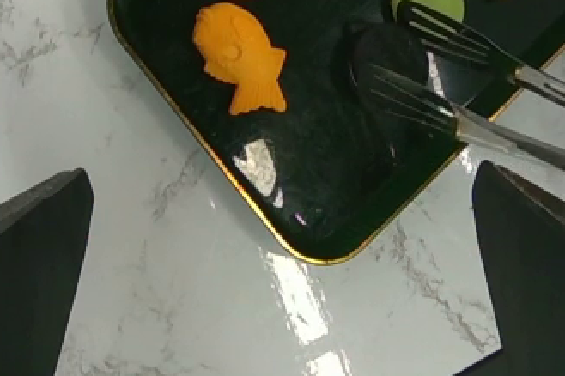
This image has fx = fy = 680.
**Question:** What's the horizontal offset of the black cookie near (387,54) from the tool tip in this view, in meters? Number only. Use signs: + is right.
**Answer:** +0.058

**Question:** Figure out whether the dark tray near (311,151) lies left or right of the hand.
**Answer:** right

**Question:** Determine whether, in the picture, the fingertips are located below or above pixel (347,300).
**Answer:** above

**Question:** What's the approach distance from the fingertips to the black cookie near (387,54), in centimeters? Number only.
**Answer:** 17.8

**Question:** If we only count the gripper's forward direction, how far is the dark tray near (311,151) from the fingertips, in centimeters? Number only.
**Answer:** 12.4

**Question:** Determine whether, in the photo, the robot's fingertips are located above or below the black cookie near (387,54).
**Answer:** below

